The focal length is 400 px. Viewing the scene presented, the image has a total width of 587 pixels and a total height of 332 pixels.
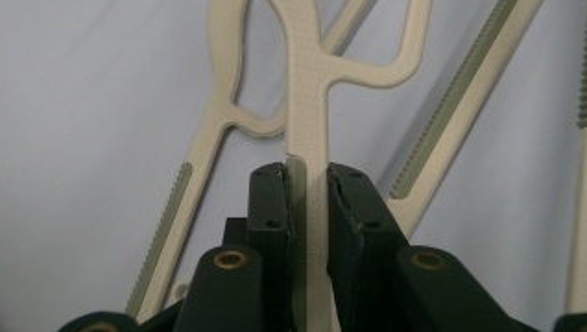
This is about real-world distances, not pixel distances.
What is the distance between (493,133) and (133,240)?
0.141 m

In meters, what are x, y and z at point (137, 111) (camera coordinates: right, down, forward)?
(-0.068, -0.024, 0.171)

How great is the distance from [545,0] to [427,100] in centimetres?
5.9

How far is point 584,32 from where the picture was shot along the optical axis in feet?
0.506

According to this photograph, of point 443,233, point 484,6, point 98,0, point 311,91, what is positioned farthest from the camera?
point 98,0

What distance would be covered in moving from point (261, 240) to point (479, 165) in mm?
105

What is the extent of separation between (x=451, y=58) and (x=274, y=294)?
128mm

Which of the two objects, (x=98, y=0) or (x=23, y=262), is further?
(x=98, y=0)

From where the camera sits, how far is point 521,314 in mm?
131

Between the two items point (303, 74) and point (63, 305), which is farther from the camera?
point (63, 305)

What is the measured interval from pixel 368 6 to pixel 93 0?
0.133m

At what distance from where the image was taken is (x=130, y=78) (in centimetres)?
17.7

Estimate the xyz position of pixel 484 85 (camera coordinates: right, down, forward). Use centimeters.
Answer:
(6.7, -2.8, 14.6)

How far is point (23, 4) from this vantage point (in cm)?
19.8

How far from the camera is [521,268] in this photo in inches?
5.31

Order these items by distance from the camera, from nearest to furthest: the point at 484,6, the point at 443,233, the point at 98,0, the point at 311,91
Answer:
the point at 311,91, the point at 443,233, the point at 484,6, the point at 98,0

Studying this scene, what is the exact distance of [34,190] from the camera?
16.7 cm

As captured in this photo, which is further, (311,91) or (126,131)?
(126,131)

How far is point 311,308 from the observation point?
0.261 feet

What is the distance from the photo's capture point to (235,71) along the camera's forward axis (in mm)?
167

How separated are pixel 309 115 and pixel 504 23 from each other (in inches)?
4.04

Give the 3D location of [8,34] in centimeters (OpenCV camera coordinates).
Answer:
(-14.5, -6.7, 19.4)

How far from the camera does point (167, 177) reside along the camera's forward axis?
0.161 m
